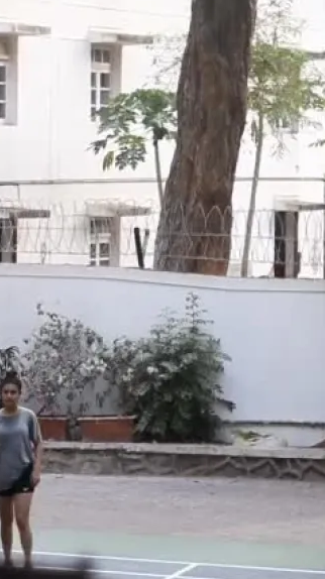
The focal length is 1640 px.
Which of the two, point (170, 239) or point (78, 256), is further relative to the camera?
point (78, 256)

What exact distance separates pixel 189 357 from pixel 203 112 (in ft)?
12.4

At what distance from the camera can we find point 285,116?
25.2 m

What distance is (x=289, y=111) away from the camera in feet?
82.1

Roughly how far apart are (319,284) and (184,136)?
3002 mm

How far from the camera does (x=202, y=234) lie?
20.8 m

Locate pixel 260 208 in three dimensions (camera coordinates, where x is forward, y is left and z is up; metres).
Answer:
(29.45, -1.76, 1.46)

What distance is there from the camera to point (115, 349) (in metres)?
19.5

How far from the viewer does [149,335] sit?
19788mm

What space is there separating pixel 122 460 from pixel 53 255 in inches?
374

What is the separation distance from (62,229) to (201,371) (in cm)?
923

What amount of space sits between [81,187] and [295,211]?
426cm

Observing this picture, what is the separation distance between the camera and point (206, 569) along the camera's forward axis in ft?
42.6

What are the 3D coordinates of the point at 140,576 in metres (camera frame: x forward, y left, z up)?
(12.61, 0.17, -2.20)

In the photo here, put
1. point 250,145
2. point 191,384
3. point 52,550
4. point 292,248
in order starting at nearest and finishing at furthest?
point 52,550 < point 191,384 < point 292,248 < point 250,145

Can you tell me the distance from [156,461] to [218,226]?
4.19 m

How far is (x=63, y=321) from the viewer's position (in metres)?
19.9

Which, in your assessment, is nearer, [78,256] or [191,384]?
[191,384]

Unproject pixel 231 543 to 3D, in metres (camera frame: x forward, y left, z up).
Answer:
(14.25, -0.60, -2.20)

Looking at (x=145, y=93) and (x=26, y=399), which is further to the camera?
(x=145, y=93)

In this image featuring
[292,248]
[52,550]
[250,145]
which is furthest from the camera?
[250,145]

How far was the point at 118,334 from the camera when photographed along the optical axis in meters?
20.2

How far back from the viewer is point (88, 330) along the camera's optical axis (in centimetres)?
1974
